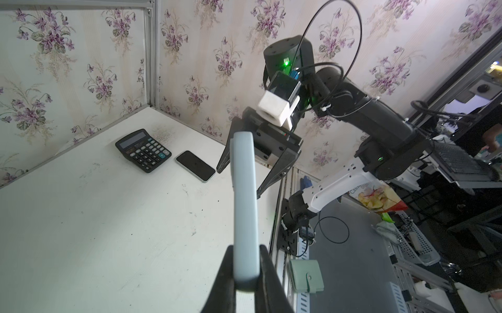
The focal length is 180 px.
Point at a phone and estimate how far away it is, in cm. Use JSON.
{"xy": [187, 160], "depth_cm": 68.4}
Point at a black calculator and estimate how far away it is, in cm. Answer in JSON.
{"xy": [140, 148], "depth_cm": 62.9}
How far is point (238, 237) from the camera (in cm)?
8.0
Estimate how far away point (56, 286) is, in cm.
36.2
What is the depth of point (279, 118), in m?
0.190
